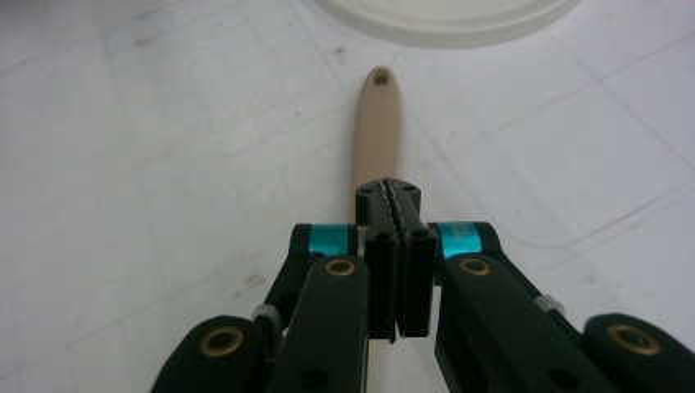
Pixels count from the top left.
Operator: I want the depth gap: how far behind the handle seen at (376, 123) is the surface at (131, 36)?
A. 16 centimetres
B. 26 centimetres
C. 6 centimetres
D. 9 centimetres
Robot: C.
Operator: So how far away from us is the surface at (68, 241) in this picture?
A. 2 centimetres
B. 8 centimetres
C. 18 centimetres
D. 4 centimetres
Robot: C.
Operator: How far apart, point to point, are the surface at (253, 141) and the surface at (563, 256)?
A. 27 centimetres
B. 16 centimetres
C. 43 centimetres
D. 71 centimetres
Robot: B.
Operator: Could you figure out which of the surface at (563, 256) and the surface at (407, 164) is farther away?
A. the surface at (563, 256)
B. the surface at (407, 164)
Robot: B.
